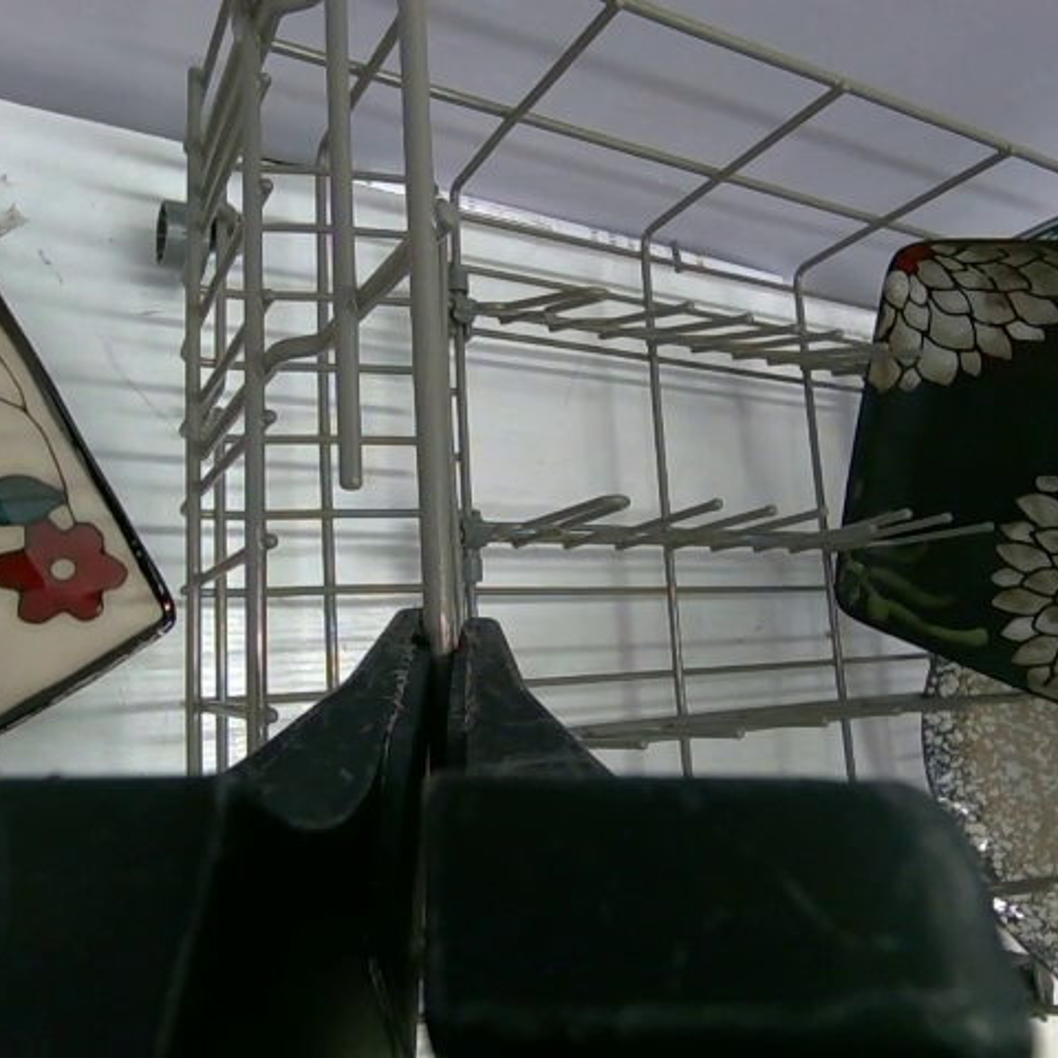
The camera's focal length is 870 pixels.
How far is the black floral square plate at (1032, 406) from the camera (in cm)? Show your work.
Actual span ≈ 20.9 cm
Edge pixels: (1021, 241), (1021, 686)
Apparent span = 686 − 241 = 445 px
Depth = focal length × actual span ÷ apparent span = 870 × 20.9 ÷ 445 = 40.9 cm
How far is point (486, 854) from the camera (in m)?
0.04
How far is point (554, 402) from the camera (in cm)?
43.8
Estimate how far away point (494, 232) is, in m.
0.44
